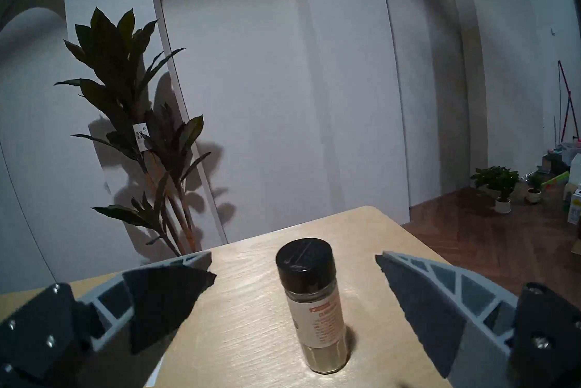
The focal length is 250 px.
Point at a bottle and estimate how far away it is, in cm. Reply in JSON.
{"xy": [304, 262], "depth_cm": 17.2}
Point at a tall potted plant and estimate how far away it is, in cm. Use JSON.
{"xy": [110, 50], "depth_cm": 87.7}
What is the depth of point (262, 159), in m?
1.634
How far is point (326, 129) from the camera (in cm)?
156.5
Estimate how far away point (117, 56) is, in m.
0.908
